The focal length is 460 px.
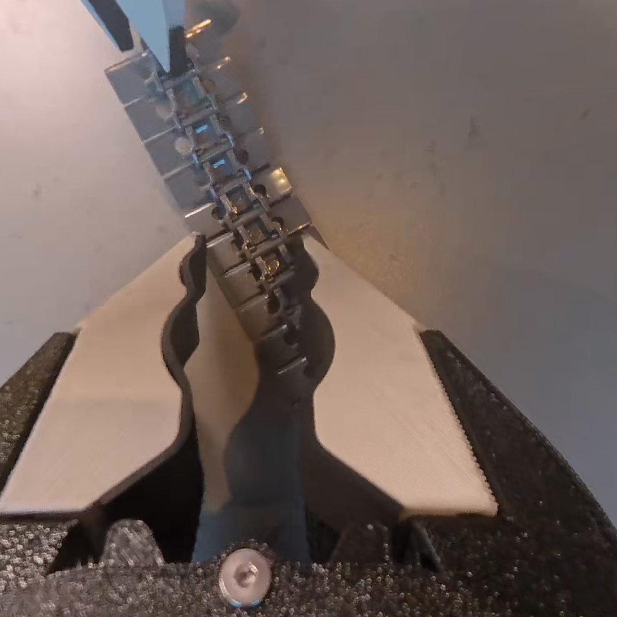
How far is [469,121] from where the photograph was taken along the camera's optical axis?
17.3 cm

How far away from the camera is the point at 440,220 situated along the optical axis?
0.167 metres

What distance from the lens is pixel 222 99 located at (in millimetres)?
157

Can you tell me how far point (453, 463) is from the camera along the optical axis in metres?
0.074

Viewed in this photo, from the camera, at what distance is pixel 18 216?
0.473ft

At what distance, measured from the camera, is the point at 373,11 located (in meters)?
0.174

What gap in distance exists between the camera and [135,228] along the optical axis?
0.150 m

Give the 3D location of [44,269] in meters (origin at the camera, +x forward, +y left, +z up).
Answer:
(0.144, 0.090, 0.014)

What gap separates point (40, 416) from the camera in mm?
72

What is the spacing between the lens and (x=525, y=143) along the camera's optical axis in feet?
0.574
